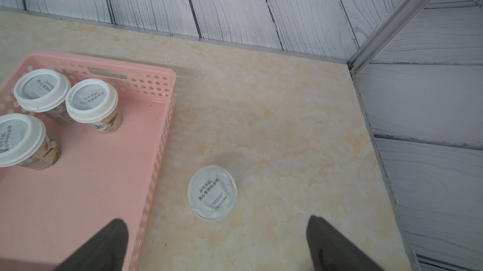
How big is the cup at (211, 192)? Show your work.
True span ≈ 7.1 cm
Opposite edges: (187, 192), (237, 192)
Span in pixels = 237 − 187 = 50 px
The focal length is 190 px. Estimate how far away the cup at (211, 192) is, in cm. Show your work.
Depth = focal length × true span ÷ span in pixels = 190 × 7.1 ÷ 50 = 27.0 cm
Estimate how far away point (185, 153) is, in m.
0.346
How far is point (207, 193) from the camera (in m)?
0.267
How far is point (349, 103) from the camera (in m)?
0.451
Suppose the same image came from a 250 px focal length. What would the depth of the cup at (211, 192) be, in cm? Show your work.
Depth = focal length × true span ÷ span in pixels = 250 × 7.1 ÷ 50 = 35.5 cm
